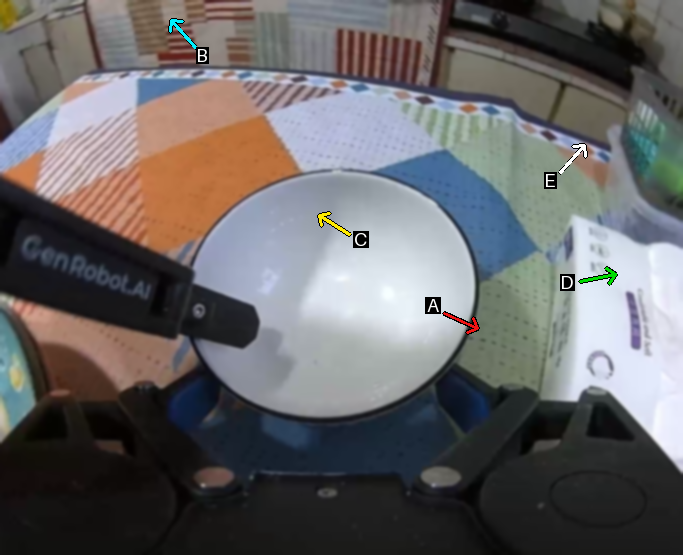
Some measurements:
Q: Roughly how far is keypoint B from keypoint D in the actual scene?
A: roughly 1428 millimeters
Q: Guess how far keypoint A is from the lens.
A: roughly 205 millimeters
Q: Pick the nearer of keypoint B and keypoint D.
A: keypoint D
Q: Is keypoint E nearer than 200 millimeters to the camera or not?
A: no
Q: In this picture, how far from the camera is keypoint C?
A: roughly 175 millimeters
